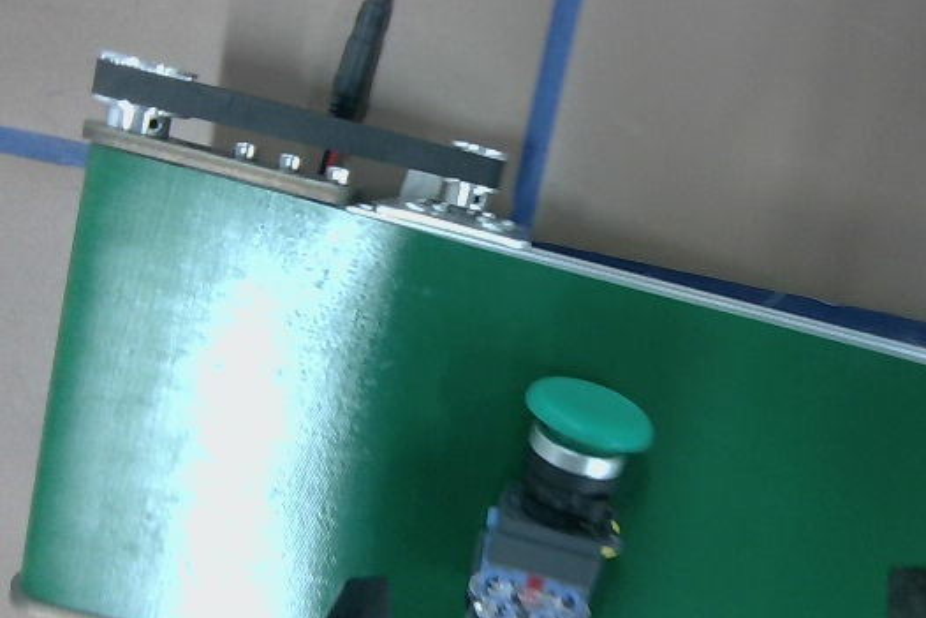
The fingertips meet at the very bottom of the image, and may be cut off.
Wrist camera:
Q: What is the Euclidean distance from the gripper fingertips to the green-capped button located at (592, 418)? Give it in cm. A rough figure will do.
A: 9
